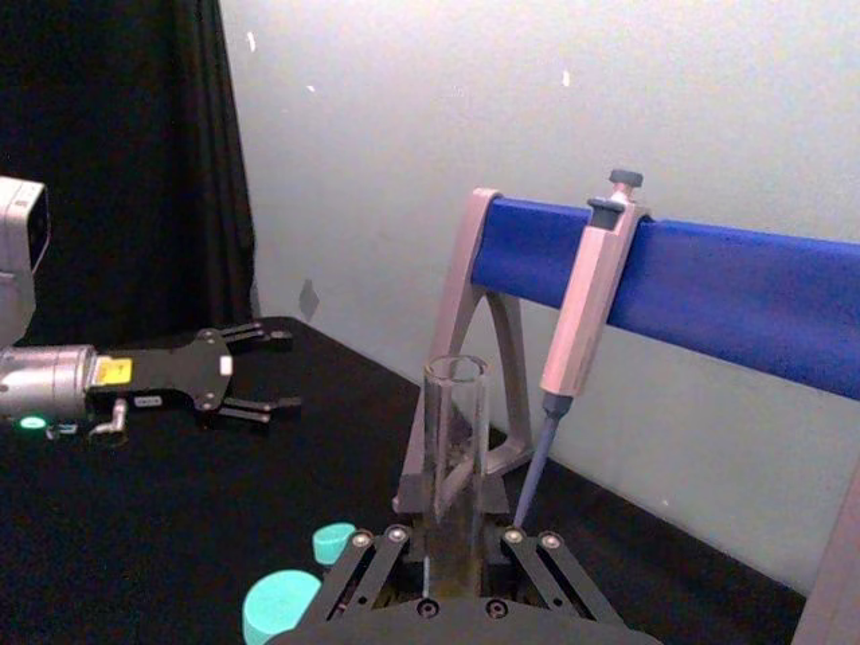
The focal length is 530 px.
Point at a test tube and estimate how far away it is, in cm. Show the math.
Position in the image: (466, 440)
Opposite edges: (423, 476), (482, 476)
Apparent size = 482 − 423 = 59 px
Physical size ≈ 1.5 cm
Distance from the camera = focal length × physical size / apparent size = 530 × 1.5 / 59 = 13.5 cm
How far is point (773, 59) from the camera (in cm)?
33.7
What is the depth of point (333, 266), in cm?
80.9
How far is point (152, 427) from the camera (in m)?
0.572
